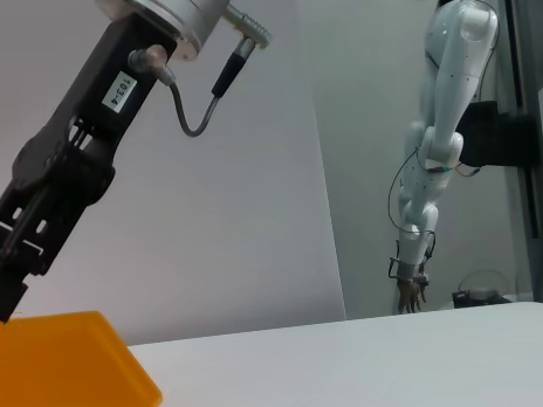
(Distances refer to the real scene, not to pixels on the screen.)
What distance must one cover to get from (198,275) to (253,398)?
0.228 meters

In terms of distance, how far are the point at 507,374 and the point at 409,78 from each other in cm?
192.5

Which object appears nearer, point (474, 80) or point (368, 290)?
point (474, 80)

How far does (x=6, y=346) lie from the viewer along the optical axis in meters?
0.484

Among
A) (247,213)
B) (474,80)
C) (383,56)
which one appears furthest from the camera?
(383,56)

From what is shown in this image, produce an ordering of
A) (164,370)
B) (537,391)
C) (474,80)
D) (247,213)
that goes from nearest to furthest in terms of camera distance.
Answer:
(537,391) → (164,370) → (247,213) → (474,80)

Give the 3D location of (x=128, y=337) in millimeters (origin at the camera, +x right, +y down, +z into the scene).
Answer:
(-160, 149, 803)

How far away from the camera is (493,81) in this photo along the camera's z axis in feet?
6.420

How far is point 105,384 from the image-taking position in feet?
1.547

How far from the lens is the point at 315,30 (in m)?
2.360

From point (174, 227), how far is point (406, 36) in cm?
177.0

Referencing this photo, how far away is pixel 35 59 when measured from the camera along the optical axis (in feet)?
2.540

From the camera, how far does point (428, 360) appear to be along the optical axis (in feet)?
2.004

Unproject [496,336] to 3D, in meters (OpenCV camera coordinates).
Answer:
(0.200, 0.118, 0.641)

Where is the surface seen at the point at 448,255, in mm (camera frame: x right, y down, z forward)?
(574, 169, 2317)

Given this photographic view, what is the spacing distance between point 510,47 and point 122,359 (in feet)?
5.475

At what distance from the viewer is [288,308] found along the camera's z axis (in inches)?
31.30

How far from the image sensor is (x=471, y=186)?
7.481 feet

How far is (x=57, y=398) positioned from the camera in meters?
0.480

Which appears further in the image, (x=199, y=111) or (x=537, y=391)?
(x=199, y=111)

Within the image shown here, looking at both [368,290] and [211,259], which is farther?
[368,290]

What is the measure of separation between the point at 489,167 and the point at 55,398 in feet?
6.536

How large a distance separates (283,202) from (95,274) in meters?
0.225
